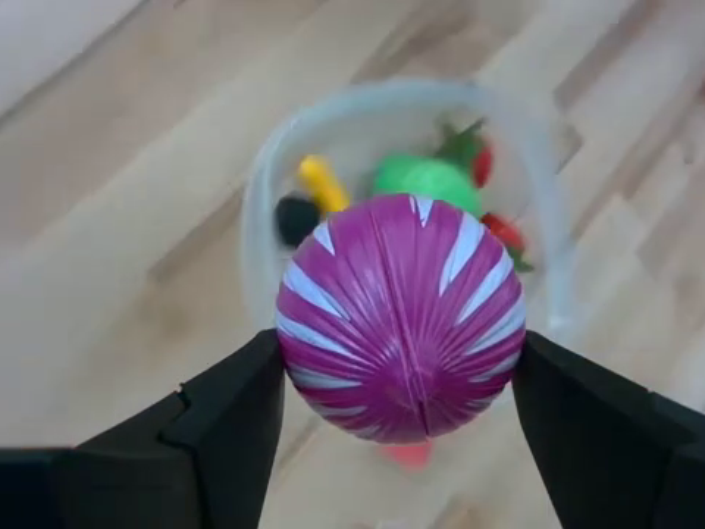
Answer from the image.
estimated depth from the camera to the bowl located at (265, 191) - 26 cm
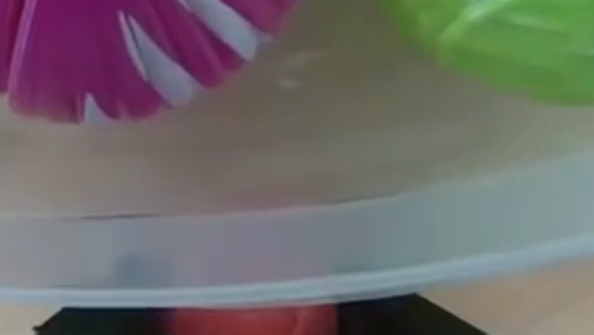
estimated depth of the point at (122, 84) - 7 cm
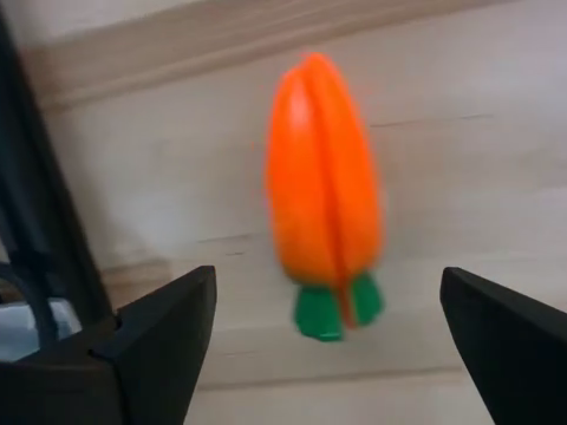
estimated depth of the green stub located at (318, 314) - 14 cm
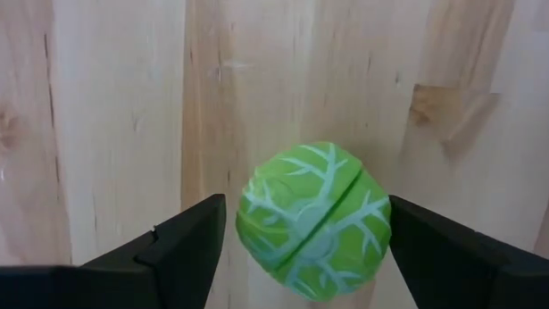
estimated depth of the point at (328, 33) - 12 cm
